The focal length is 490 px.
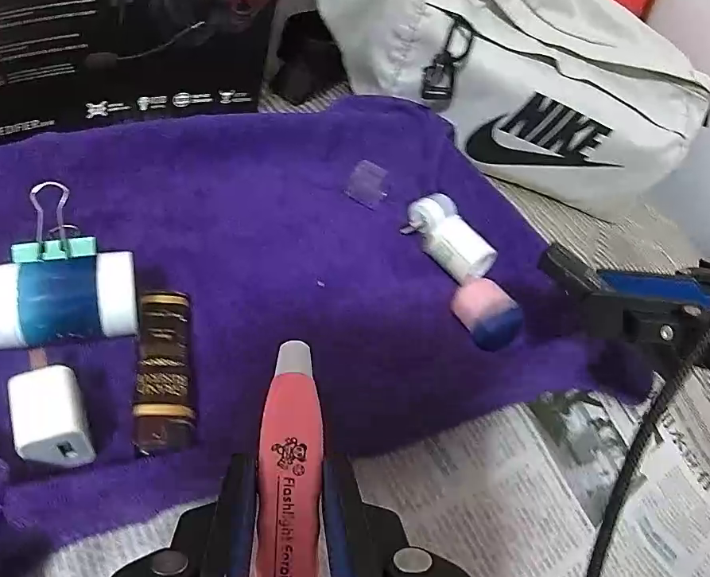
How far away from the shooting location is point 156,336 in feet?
0.621

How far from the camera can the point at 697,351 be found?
0.141 meters

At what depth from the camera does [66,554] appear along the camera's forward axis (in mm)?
131

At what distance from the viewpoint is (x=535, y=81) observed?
33.1 centimetres

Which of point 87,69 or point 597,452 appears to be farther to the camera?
point 87,69

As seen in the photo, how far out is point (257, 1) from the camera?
0.299m

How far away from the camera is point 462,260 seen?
0.266 m

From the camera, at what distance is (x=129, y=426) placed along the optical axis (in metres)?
0.169

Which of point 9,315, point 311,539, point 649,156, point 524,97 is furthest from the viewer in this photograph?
point 649,156

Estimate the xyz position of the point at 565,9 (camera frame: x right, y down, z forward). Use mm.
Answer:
(190, -244, 348)

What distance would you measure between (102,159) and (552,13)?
1.204ft

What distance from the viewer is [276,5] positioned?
12.18 inches

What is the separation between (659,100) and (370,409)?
0.384 m

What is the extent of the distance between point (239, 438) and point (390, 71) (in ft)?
0.931

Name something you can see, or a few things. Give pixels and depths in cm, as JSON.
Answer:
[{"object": "white adapter", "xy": [51, 417], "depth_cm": 13.6}, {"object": "pink flashlight pen", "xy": [291, 491], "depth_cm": 11.0}, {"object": "brown battery", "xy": [163, 379], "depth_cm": 17.7}, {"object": "green binder clip", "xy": [52, 245], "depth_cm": 19.4}, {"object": "purple towel", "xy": [263, 221], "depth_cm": 27.3}]

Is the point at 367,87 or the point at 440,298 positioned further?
the point at 367,87

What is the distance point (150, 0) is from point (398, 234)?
0.731 feet

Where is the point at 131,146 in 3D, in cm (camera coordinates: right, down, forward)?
(-12.6, -8.5, 25.4)
